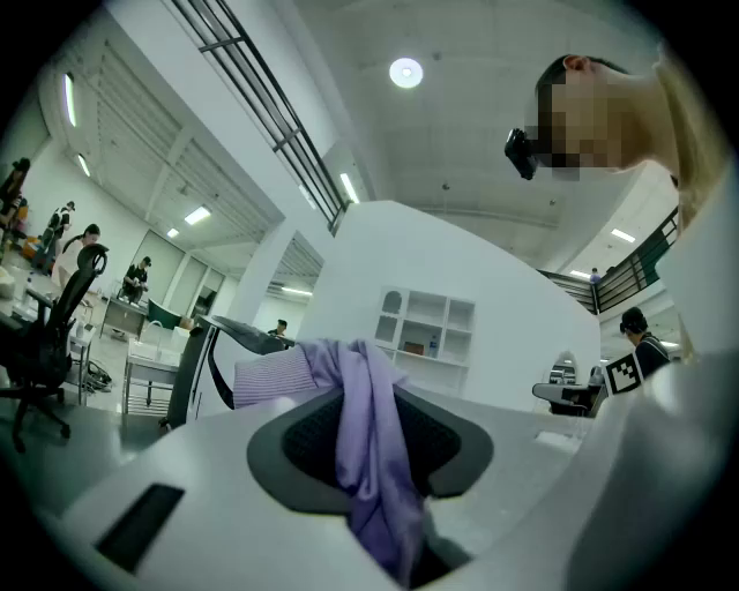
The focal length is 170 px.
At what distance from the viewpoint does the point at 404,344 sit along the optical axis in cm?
174.9

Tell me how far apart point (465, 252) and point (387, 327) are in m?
1.501

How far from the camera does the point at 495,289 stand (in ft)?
6.108

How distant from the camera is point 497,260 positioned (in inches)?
78.19

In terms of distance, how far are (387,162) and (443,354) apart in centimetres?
537.9

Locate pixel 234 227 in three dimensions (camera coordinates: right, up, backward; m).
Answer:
(-2.772, 1.439, -2.934)

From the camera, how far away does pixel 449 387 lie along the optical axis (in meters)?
1.631

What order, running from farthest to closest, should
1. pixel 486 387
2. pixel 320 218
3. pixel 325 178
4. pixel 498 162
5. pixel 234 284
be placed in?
pixel 234 284 → pixel 498 162 → pixel 325 178 → pixel 320 218 → pixel 486 387

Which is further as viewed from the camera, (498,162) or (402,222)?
(498,162)

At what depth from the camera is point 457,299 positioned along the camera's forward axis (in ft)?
5.567

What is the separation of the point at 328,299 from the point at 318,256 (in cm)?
77.0

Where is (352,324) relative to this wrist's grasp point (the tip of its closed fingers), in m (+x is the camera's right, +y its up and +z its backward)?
(-0.229, -0.304, -2.143)

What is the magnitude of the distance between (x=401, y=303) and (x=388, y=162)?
4850 mm

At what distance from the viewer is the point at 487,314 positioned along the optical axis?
179.0cm

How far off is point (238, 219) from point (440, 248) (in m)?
3.551

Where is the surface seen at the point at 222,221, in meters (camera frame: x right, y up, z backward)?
(-2.992, 1.561, -2.757)

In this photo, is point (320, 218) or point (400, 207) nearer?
point (320, 218)

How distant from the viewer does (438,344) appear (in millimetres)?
1716

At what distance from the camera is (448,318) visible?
187.1 centimetres

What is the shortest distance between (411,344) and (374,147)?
15.771 feet

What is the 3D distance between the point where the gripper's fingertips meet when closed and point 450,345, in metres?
1.947

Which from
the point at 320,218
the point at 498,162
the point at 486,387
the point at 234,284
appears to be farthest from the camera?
the point at 234,284

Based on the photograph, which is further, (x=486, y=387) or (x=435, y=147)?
(x=435, y=147)

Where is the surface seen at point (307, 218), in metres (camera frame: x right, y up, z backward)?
(-0.873, 1.116, -2.265)

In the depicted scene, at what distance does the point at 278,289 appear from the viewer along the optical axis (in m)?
5.388

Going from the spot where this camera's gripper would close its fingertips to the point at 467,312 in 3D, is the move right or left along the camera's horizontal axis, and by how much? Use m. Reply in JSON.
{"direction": "right", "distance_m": 1.096}

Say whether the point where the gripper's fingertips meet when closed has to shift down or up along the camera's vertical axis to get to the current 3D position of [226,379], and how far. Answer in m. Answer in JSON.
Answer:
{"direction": "down", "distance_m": 0.451}
